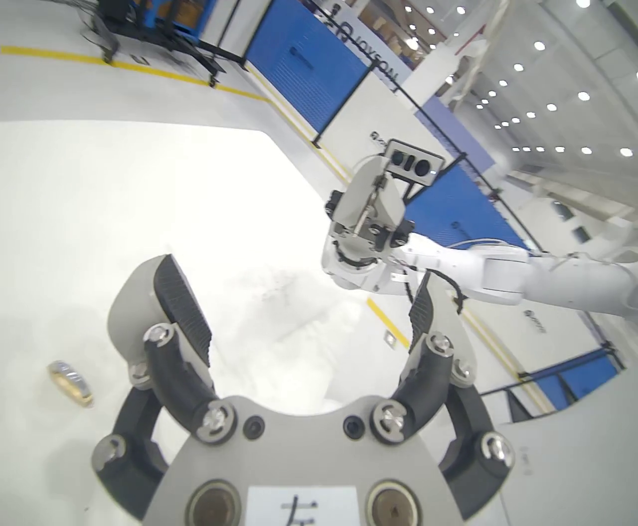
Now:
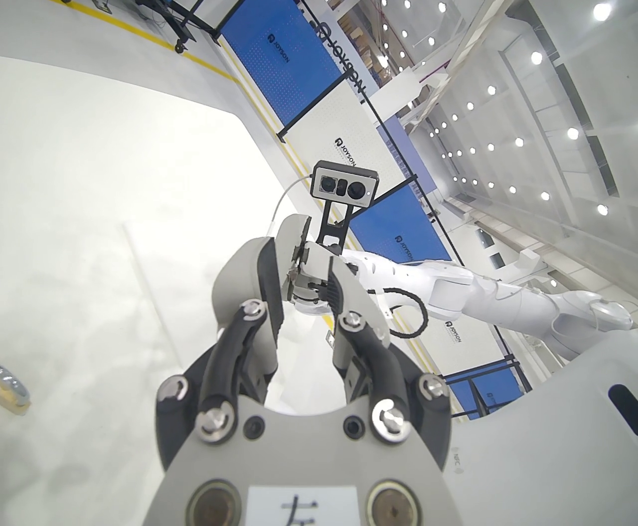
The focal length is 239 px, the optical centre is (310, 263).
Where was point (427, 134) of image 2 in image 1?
[475, 107]
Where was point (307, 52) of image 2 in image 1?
[330, 55]
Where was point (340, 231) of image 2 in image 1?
moved
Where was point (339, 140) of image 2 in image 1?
[374, 134]
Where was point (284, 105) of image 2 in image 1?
[315, 112]
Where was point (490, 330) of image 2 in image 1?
[579, 316]
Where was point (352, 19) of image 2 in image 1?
[373, 11]
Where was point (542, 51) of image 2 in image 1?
out of view
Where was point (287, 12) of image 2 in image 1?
[305, 23]
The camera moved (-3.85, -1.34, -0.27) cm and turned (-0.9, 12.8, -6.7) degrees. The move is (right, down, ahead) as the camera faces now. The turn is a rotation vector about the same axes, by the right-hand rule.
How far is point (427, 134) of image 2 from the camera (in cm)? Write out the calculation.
In image 1: (475, 107)
Lens distortion: too large to triangulate
Depth by eye ~ 653.5 cm
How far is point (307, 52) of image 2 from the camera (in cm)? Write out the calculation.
In image 1: (330, 55)
Lens distortion: too large to triangulate
Depth by eye ~ 262.1 cm
